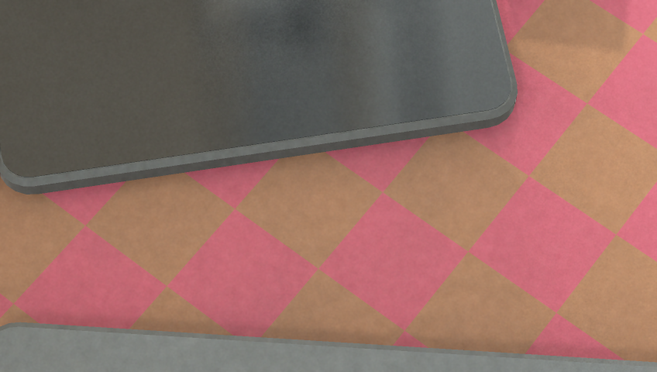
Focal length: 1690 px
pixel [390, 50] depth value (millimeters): 466
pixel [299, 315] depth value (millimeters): 441
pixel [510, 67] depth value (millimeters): 465
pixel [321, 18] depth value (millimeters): 471
